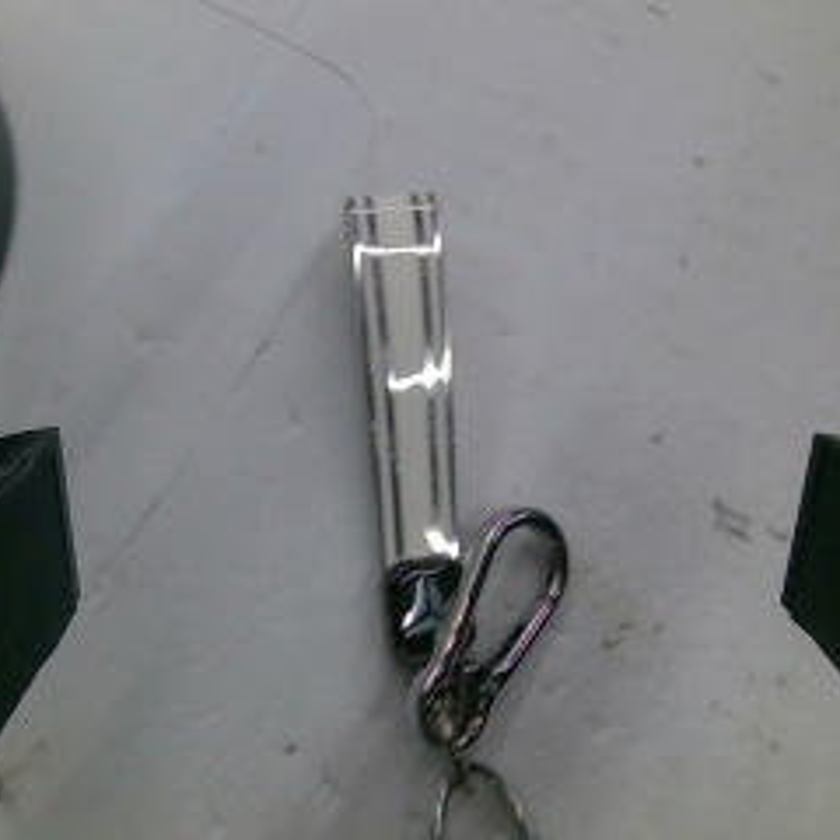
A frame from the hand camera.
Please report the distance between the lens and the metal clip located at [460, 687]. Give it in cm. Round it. 13 cm
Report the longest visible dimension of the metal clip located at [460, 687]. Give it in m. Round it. 0.05 m
